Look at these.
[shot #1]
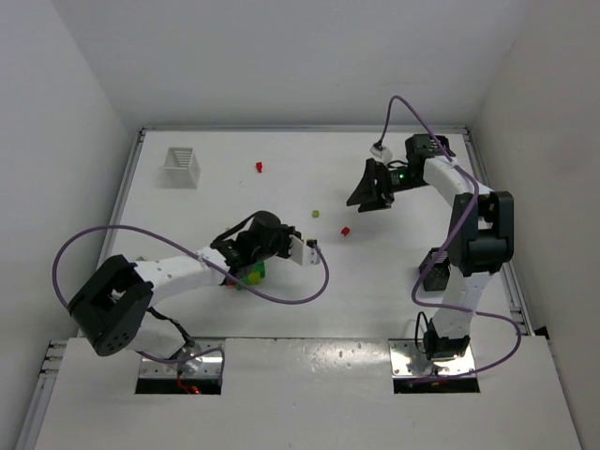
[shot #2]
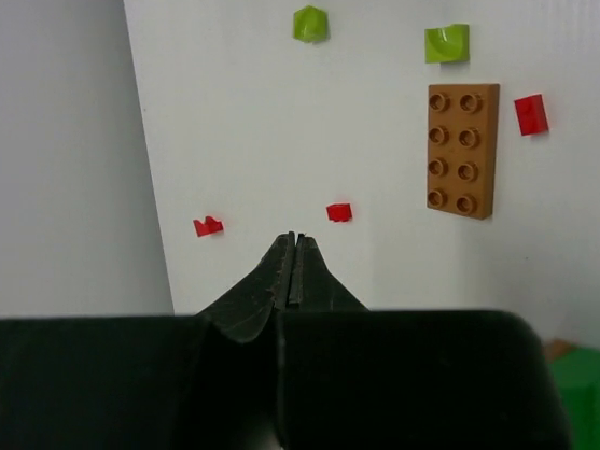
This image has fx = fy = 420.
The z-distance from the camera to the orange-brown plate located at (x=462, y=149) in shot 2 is 198 mm.
